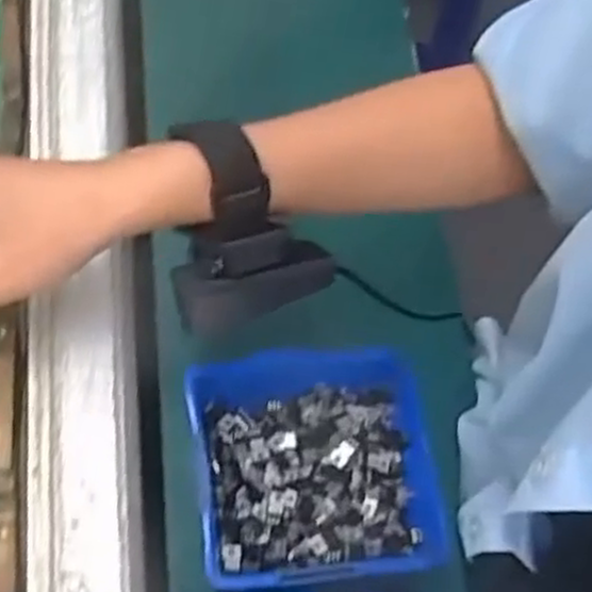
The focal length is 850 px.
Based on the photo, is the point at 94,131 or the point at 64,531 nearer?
the point at 64,531

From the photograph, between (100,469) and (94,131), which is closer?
(100,469)

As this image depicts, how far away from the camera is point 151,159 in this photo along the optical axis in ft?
1.20

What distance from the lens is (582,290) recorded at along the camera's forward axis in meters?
0.35

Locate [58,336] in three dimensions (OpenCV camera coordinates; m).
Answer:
(-0.110, 0.019, 0.387)

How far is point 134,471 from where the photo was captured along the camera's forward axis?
0.38 meters

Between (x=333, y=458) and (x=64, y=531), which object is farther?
(x=333, y=458)

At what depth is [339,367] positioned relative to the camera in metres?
0.48

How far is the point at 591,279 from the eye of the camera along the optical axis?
13.63 inches

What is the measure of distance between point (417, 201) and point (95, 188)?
0.15 metres

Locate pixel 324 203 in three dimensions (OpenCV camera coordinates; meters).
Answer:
(0.013, -0.042, 0.402)

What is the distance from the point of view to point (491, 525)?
0.44 m

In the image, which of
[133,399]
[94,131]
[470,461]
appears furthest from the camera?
[470,461]

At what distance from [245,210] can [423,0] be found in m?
0.95

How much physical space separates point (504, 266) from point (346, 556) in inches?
14.19

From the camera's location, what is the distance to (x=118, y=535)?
36.0cm

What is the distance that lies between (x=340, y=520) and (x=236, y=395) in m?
0.09

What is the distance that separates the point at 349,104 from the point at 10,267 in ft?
0.55

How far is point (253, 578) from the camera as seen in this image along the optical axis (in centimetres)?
41.3

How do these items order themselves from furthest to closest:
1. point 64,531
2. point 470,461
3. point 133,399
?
point 470,461, point 133,399, point 64,531

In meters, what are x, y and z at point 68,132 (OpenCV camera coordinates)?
(-0.118, -0.084, 0.442)

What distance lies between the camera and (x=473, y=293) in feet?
2.44

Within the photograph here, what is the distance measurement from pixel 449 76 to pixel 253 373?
180 millimetres
